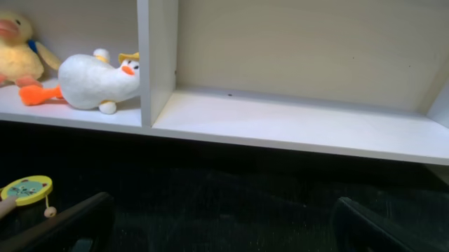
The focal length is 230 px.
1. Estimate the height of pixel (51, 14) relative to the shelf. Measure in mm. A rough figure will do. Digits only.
103
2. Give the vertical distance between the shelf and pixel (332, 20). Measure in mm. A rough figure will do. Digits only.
156
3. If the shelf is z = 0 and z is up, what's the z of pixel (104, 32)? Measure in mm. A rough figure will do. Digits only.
85
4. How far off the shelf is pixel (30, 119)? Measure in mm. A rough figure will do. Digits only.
0
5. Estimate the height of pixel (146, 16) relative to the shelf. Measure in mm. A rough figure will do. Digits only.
135
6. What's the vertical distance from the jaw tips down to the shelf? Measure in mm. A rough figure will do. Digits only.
84
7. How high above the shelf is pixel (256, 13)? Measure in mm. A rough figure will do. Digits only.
150
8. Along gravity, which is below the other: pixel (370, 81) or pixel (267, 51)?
pixel (370, 81)
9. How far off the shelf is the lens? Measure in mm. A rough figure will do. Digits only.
158
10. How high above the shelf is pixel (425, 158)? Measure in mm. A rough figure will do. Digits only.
0
